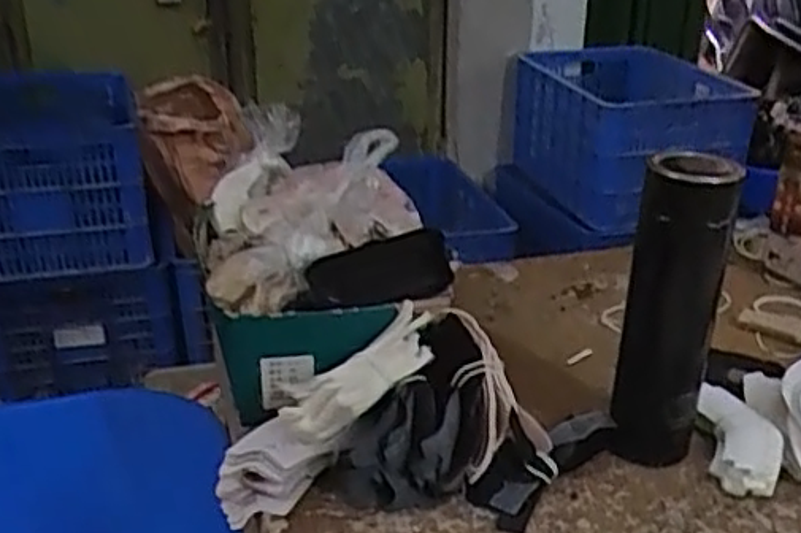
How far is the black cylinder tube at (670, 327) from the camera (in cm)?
65.1
